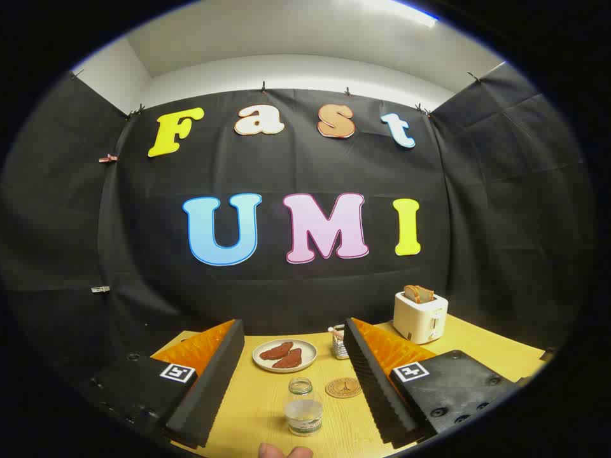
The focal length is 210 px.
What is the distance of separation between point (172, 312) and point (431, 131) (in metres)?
1.782

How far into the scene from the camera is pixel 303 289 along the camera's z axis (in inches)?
29.62

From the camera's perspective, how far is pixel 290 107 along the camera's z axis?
2.756 feet

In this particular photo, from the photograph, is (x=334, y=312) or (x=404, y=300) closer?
(x=404, y=300)

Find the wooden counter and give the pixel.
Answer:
[261, 407]

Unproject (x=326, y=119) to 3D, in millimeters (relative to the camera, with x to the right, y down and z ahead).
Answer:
(102, -602, 866)

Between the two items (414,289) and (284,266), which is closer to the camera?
(414,289)

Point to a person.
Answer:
[300,454]

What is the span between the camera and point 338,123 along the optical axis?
876mm

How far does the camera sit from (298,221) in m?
0.778

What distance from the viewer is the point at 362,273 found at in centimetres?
80.6

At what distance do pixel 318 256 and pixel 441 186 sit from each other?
0.837 metres

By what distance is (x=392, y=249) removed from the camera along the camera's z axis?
849 mm

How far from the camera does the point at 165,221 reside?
67.8 cm

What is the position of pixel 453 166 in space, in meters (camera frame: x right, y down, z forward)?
(0.870, -0.433, 0.949)

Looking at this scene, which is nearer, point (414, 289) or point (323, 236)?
point (414, 289)

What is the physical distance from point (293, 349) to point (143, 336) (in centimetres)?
70.0

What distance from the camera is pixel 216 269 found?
2.296 ft

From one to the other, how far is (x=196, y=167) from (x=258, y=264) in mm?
510
